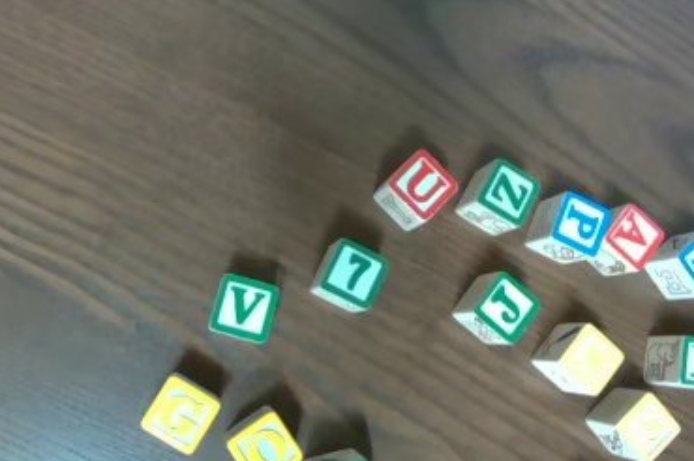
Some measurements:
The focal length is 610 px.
Prompt: In a Cartesian frame with y pointing up over the image, would subtracting the y of the green-edged cube near (248,298) from the y of the yellow cube near (184,409) give a negative or positive number?
Response: negative

Prompt: If this photo were flipped upside down, would the yellow cube near (184,409) appear below the green-edged cube near (248,298)?
Response: no

